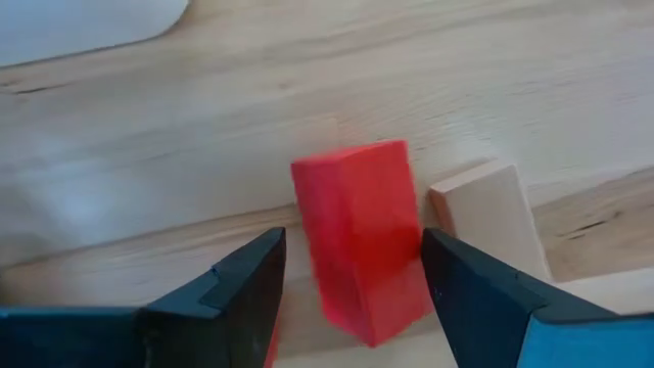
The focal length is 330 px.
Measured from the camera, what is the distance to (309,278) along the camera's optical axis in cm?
13.7

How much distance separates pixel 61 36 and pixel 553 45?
0.602 feet

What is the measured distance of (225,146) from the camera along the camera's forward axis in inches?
5.04

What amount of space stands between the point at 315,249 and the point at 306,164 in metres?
0.03

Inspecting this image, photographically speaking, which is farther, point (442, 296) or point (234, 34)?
point (234, 34)

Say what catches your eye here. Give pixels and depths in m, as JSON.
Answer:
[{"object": "plain wood block", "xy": [488, 221], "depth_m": 0.121}]

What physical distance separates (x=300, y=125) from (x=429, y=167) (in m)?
0.05

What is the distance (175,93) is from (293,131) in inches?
1.84

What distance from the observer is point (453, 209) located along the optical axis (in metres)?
0.12

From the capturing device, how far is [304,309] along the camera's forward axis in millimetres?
140

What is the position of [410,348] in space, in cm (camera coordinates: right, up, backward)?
(3.5, -7.0, -14.4)

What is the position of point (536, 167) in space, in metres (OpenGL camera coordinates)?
(0.083, 0.008, -0.132)

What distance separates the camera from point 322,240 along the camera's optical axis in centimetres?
10.8

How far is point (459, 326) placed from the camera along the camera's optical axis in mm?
83

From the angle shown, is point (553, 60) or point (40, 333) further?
point (553, 60)

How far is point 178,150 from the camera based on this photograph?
12.8 cm

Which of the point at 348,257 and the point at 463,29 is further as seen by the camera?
the point at 463,29

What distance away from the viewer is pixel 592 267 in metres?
0.14
